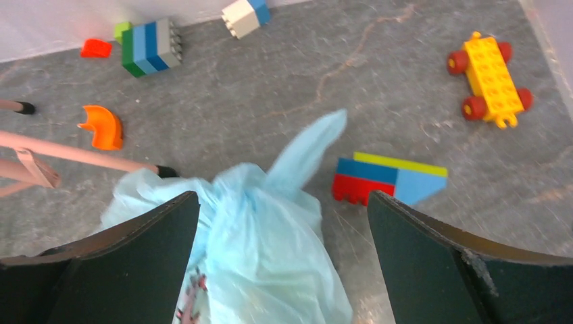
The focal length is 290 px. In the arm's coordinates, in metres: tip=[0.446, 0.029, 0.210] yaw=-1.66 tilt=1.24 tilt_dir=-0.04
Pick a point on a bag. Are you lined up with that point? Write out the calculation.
Bag: pixel (261, 279)
Spot straight below the gripper: (298, 217)
Offset right in the image ≈ -0.029 m
Offset up in the image ≈ -0.043 m
Image right, in the arm's axes = (cos(yaw), sin(yaw)) = (cos(-1.66), sin(-1.66)) = (-0.089, -0.996)
Image up, in the arm's axes = (-sin(yaw), cos(yaw)) = (0.996, -0.089)
Move = offset right × image right + offset up × image up = -0.029 × (-0.089, -0.996) + (-0.043) × (0.996, -0.089) = (-0.040, 0.033) m
Target = tip + move = (0.446, 0.029) + (-0.040, 0.033) = (0.406, 0.062) m
Length of the move = √((-0.040)² + 0.033²) = 0.052 m
Lined up (within 0.02 m)? 0.052 ≥ 0.02, so no
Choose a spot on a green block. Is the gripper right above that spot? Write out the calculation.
Green block: pixel (128, 63)
Spot straight below the gripper: (298, 217)
Offset right in the image ≈ -0.256 m
Offset up in the image ≈ 0.245 m
Image right, in the arm's axes = (cos(yaw), sin(yaw)) = (cos(-1.66), sin(-1.66)) = (-0.089, -0.996)
Image up, in the arm's axes = (-sin(yaw), cos(yaw)) = (0.996, -0.089)
Move = offset right × image right + offset up × image up = -0.256 × (-0.089, -0.996) + 0.245 × (0.996, -0.089) = (0.267, 0.233) m
Target = tip + move = (0.446, 0.029) + (0.267, 0.233) = (0.713, 0.262) m
Length of the move = √(0.267² + 0.233²) = 0.354 m
Lined up (within 0.02 m)? 0.354 ≥ 0.02, so no
